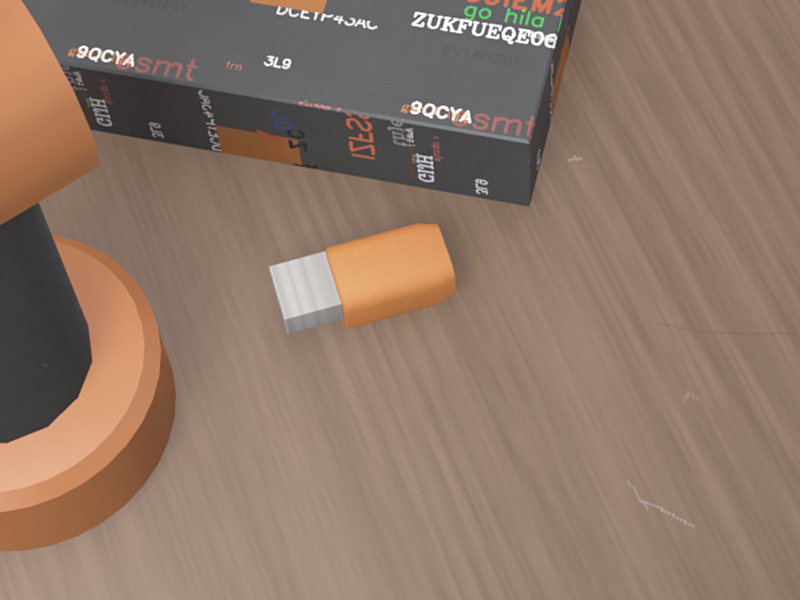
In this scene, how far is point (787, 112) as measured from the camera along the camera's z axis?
2.008 feet

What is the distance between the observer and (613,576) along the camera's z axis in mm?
537

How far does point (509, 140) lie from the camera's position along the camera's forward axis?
570 millimetres

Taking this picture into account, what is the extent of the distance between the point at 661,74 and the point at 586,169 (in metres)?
0.044

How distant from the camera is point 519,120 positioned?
57.3cm

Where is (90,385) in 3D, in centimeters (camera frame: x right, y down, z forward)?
(-8.6, 2.4, 53.7)

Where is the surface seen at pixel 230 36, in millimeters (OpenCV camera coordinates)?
(-52, -81, 595)

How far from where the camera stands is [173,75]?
23.17 inches

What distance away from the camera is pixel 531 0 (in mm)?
595

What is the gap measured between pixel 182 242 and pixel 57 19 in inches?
3.14

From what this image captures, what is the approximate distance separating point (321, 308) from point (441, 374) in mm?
41

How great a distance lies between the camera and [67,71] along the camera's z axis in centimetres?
59.7

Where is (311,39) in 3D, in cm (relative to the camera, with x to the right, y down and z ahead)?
(-2.7, -8.0, 59.2)

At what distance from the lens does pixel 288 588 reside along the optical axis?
541 mm

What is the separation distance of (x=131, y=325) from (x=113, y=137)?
9.8 centimetres

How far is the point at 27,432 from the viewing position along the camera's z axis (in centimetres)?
52.9

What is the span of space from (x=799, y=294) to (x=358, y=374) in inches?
5.28

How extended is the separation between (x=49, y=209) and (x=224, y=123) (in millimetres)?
63
